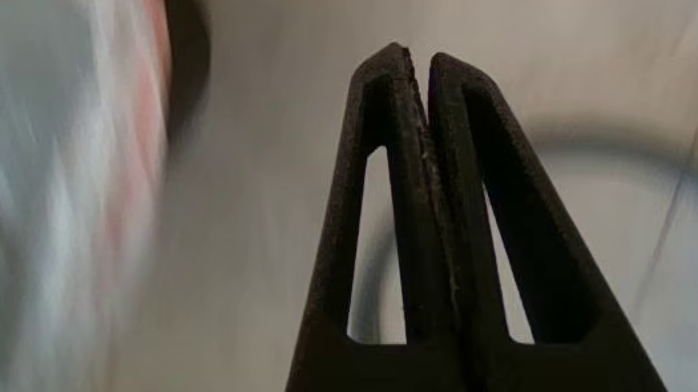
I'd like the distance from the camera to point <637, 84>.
Along the camera's viewing axis, point <637, 84> is 0.428 metres out.
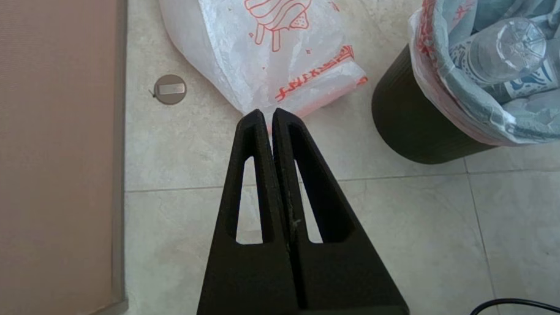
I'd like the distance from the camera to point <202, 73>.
Along the camera's viewing axis, point <202, 73> is 0.665 metres out.
